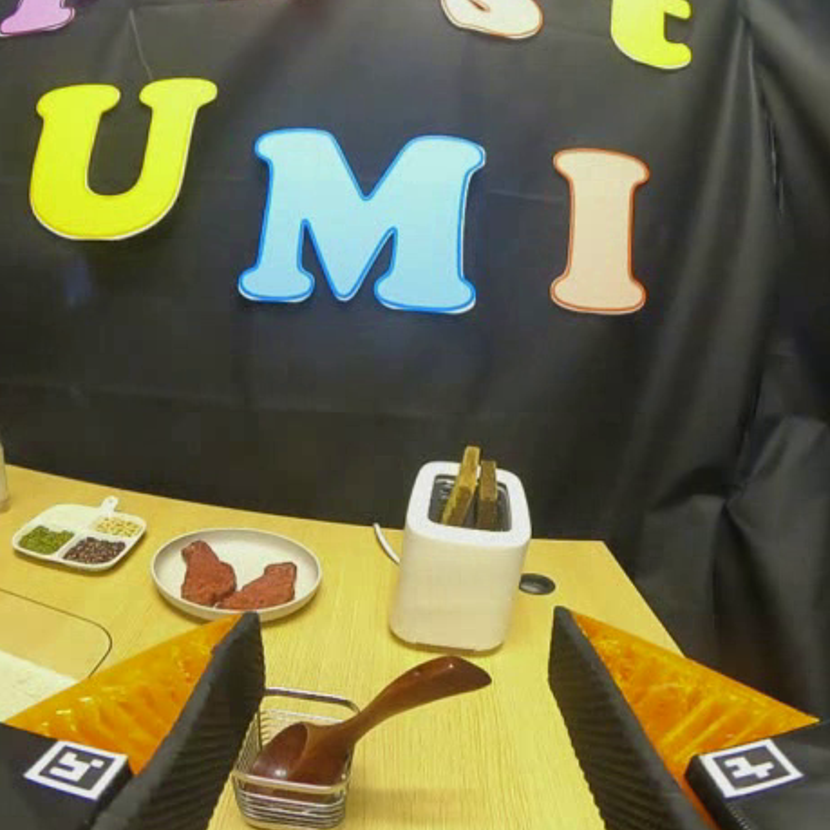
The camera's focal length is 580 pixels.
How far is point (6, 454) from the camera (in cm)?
85.4
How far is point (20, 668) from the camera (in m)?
0.354
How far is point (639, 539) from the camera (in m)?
0.910
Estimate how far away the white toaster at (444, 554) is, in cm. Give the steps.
Real size ≈ 11.3 cm
Edges: (401, 548), (521, 565)
Size in the image = √((521 - 401)² + (565 - 548)²) = 121 px
Depth = focal length · real size / size in the image = 580 · 11.3 / 121 = 54.2 cm
